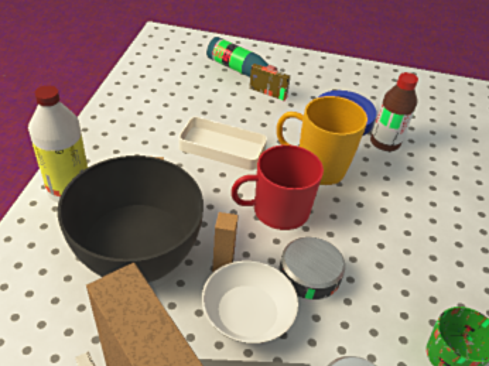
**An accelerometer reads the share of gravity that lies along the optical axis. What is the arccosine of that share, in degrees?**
46 deg

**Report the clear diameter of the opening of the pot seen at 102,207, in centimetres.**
18.1 cm

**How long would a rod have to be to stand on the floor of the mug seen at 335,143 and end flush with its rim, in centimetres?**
10.5 cm

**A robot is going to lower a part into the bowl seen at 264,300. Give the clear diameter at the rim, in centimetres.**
11.5 cm

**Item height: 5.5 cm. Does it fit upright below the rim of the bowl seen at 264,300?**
no

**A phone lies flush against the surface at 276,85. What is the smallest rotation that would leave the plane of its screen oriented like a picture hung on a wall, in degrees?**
0 deg

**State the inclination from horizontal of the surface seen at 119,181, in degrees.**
75 deg

